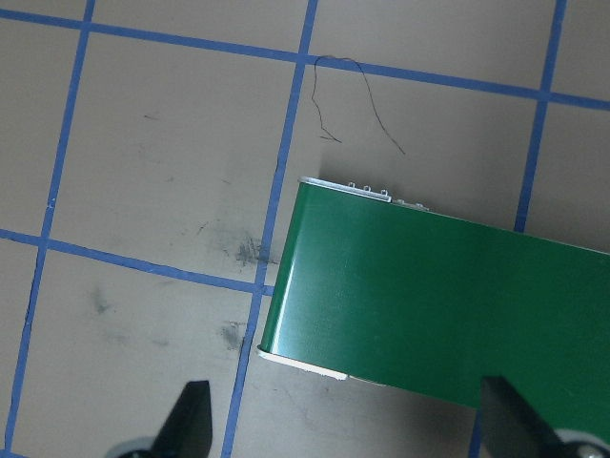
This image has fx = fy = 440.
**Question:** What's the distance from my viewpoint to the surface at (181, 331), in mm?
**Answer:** About 464 mm.

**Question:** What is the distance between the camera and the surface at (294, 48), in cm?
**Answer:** Close to 45.7 cm.

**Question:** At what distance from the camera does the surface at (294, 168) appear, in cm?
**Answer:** Around 45.5 cm.

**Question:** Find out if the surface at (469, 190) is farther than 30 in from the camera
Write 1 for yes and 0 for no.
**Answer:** 0

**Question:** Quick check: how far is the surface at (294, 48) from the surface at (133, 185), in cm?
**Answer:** My estimate is 22.4 cm.

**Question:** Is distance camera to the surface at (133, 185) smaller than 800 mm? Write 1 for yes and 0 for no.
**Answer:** 1

